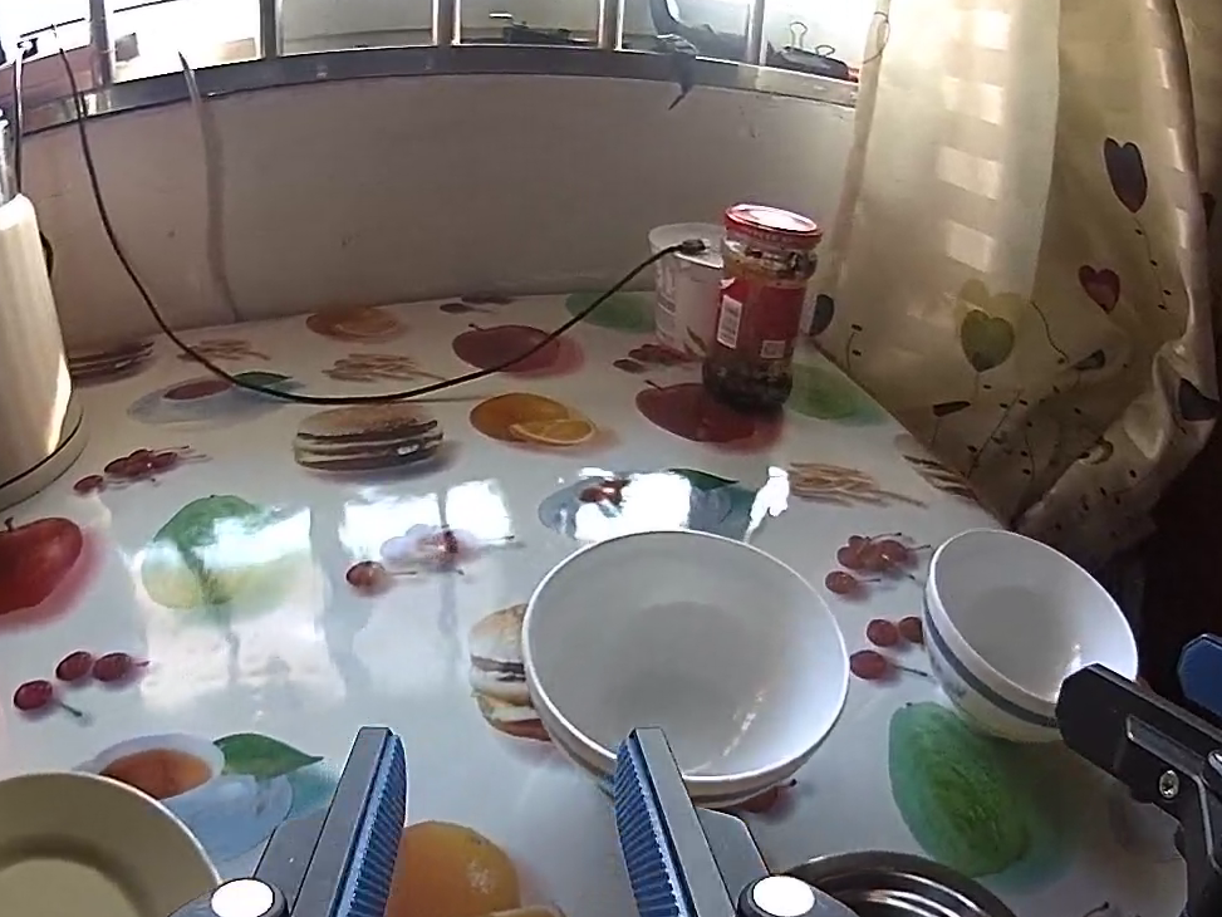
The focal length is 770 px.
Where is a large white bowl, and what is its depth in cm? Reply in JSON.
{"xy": [686, 633], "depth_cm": 28.5}
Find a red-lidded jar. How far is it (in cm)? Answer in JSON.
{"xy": [770, 248], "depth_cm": 44.0}
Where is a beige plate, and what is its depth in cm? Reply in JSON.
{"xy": [79, 861], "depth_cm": 22.7}
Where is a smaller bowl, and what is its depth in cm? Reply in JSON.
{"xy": [1014, 616], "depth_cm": 31.2}
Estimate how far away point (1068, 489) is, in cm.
53.9
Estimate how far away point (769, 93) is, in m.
0.59
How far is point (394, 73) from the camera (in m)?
0.53
